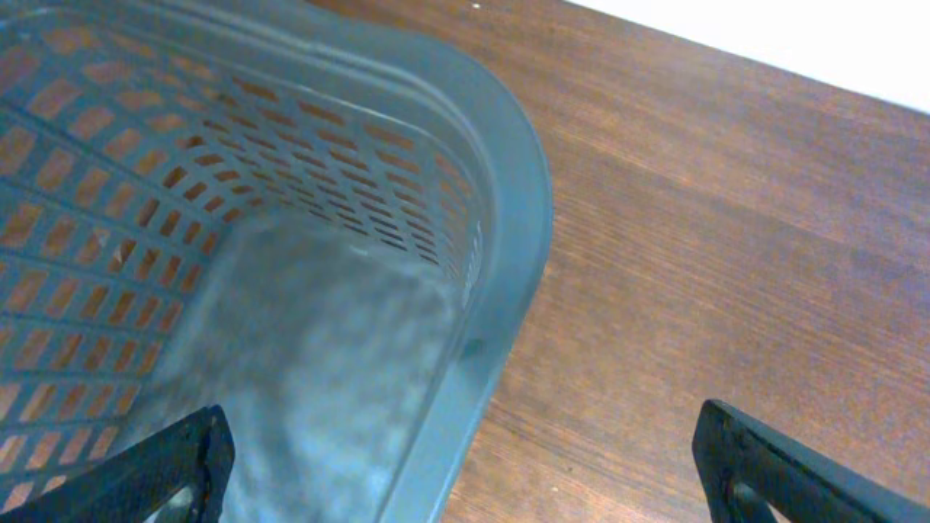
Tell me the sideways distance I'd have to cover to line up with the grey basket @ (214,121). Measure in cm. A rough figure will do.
15 left
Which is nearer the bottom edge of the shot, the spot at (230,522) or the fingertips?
the spot at (230,522)
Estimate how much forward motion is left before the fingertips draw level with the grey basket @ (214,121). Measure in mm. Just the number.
223
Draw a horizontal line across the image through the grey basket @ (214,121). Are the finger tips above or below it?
below
